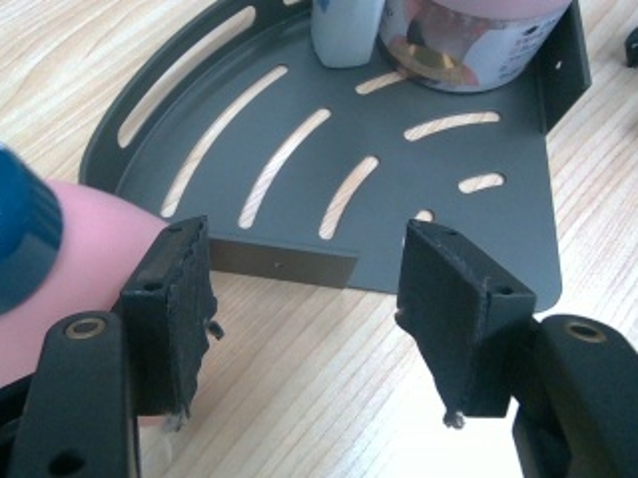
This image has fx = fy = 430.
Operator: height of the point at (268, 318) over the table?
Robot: 0 mm.
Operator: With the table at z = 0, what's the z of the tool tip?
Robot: 91 mm.
